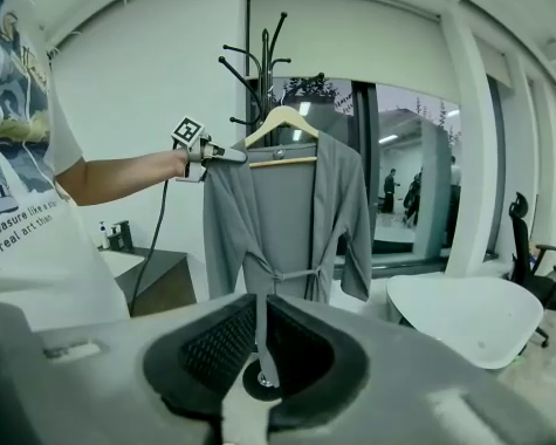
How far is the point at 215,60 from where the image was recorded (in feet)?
2.062

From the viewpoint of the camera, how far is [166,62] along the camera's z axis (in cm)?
60.7

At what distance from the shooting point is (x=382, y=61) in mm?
785

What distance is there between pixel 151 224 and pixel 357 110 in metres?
1.368

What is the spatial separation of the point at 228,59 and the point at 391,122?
1.078 m

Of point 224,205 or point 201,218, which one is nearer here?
point 224,205

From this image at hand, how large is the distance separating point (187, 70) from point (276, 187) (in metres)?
0.814

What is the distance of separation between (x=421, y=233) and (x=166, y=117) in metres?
2.043

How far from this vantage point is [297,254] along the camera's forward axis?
1.594ft

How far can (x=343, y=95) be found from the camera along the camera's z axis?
0.917 metres

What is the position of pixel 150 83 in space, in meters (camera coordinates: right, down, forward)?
(-0.671, -0.729, 0.629)

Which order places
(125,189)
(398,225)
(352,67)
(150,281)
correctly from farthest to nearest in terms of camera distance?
(398,225) → (352,67) → (150,281) → (125,189)

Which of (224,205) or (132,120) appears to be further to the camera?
(132,120)

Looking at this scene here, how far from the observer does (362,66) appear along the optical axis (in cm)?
80.0

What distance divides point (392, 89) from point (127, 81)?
165.9 centimetres

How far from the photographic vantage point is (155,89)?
2.100ft

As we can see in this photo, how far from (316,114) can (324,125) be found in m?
0.088

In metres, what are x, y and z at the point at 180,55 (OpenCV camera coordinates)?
(-0.495, -0.866, 0.604)

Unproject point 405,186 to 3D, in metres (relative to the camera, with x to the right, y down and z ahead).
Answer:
(1.018, -0.261, 1.238)

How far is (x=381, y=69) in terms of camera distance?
2.628 ft

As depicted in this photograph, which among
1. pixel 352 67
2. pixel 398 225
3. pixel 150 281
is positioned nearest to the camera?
pixel 150 281

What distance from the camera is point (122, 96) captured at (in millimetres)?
632
